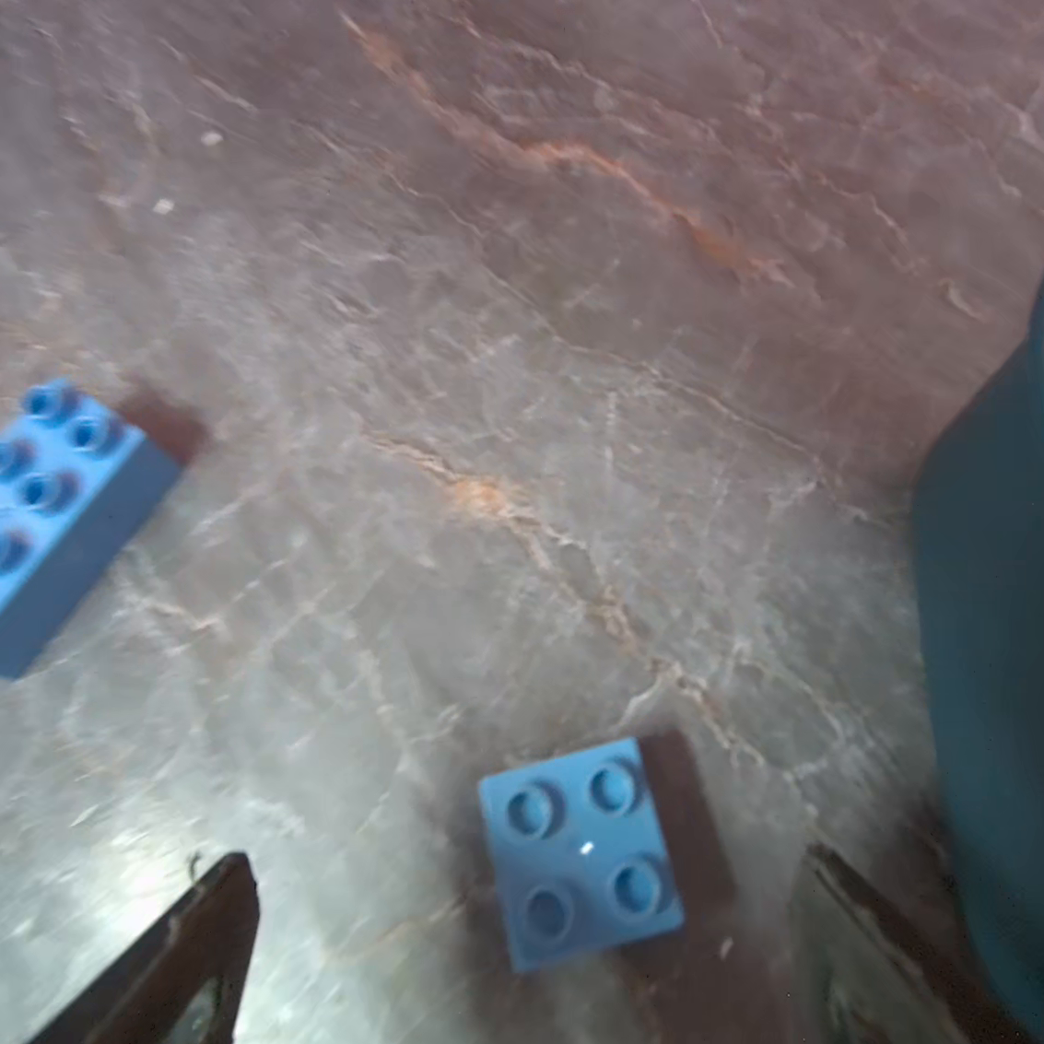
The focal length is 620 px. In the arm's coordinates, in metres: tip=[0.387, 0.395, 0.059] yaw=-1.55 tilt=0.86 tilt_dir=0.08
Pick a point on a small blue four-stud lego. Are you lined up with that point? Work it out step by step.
Small blue four-stud lego: at (579, 853)
Spot straight below the gripper: (515, 877)
Offset right in the picture: about 0.012 m
Offset up in the picture: about 0.004 m
Picture right, in the arm's axes = (cos(yaw), sin(yaw)) = (cos(-1.55), sin(-1.55)) = (0.021, -1.000)
Picture up, in the arm's axes = (-sin(yaw), cos(yaw)) = (1.000, 0.021)
Move = offset right * picture right + offset up * picture up = 0.012 * (0.021, -1.000) + 0.004 * (1.000, 0.021) = (0.004, -0.012) m
Target = tip + move = (0.387, 0.395) + (0.004, -0.012) = (0.391, 0.383) m
Length of the move = sqrt(0.004^2 + (-0.012)^2) = 0.013 m
Lined up (within 0.02 m)? 0.013 < 0.02, so yes
